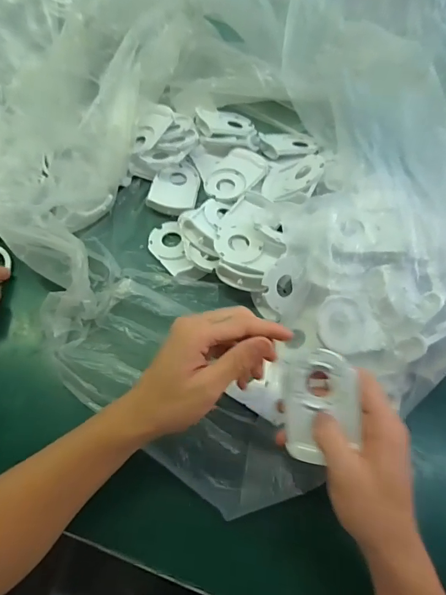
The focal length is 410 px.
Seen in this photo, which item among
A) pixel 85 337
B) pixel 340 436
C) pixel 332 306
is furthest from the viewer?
pixel 85 337

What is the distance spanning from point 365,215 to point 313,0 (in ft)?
1.24

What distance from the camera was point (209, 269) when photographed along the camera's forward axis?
1.508ft

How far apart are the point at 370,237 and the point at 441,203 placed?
7.9 cm

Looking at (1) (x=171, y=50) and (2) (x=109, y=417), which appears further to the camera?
(1) (x=171, y=50)

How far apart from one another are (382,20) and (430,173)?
0.33 metres

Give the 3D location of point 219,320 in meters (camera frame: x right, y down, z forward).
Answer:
(-0.002, 0.017, 0.306)

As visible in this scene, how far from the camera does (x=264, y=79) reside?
1.828ft

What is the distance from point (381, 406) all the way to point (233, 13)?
0.60m

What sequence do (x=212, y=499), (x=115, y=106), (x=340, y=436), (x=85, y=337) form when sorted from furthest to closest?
(x=115, y=106), (x=85, y=337), (x=212, y=499), (x=340, y=436)

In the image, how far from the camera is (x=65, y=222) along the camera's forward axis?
47.2 cm

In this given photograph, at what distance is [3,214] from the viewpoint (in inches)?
16.22

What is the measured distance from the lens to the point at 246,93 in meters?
0.57

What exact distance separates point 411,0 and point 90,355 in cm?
63.7

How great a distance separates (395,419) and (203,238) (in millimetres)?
269

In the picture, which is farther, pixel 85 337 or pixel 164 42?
pixel 164 42

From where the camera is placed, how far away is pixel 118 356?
418 millimetres

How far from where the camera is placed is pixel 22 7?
570 millimetres

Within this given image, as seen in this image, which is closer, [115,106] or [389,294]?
[389,294]

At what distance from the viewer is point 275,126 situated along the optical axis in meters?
0.60

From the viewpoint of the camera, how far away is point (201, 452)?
377 mm

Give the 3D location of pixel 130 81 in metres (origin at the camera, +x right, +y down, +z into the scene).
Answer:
(-0.111, -0.260, 0.496)

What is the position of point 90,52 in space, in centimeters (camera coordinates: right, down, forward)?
(-18.9, -34.9, 58.9)
